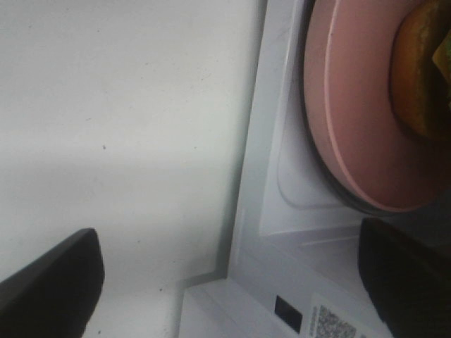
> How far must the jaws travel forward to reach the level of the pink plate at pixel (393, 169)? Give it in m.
0.150 m
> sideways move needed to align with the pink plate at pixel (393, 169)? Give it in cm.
right by 12.5 cm
